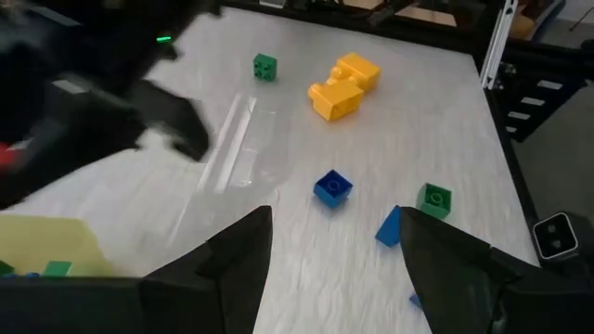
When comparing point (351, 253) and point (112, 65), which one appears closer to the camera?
point (112, 65)

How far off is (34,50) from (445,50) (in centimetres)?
67.3

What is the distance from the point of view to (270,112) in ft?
1.472

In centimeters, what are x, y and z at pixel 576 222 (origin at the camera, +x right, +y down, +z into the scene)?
(29.6, 5.6, 31.8)

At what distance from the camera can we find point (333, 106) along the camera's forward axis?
429mm

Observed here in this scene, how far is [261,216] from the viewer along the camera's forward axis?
0.311 ft

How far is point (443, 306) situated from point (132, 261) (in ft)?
1.004

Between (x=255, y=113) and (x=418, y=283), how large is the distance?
388 mm

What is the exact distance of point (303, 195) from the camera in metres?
0.367

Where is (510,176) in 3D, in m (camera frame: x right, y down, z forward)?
(0.299, 0.010, 0.423)

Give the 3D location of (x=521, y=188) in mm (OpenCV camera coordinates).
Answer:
(307, 26, 412)

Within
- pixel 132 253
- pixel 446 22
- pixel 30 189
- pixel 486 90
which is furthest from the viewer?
pixel 446 22

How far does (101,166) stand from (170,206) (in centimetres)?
10.7

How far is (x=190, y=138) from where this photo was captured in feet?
0.511

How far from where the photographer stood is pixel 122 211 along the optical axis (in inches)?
12.92

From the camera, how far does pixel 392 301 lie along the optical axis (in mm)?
302

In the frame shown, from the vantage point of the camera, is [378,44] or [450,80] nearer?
[450,80]

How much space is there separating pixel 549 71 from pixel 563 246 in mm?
502

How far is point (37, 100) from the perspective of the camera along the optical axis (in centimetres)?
17.9

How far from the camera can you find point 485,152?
449 millimetres

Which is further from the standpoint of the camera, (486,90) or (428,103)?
(486,90)

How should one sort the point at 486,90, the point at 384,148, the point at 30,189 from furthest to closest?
1. the point at 486,90
2. the point at 384,148
3. the point at 30,189

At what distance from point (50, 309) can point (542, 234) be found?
0.444 m
